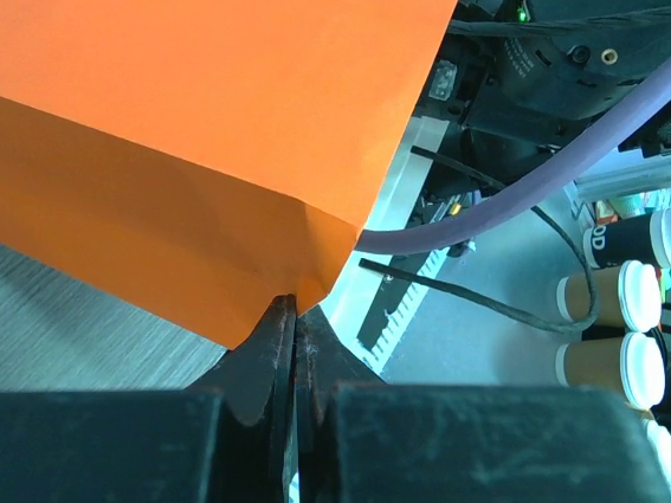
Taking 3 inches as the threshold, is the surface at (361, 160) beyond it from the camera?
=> Yes.
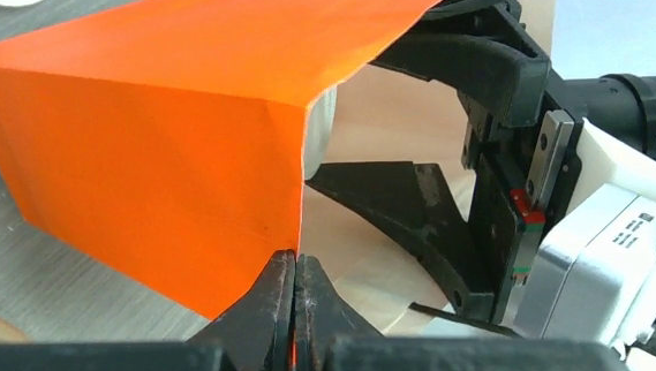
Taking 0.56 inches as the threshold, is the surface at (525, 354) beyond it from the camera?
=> Yes.
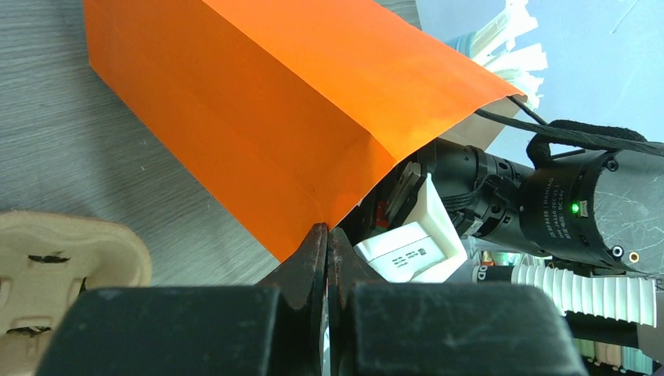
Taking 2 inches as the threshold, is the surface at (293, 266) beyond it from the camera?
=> Yes.
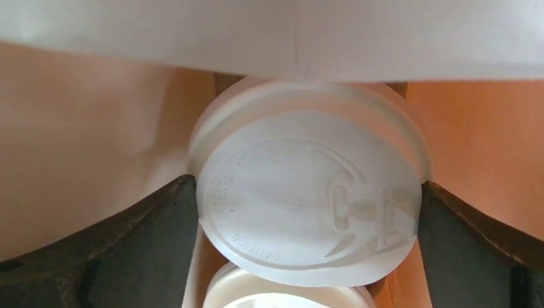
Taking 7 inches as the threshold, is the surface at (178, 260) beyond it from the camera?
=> No.
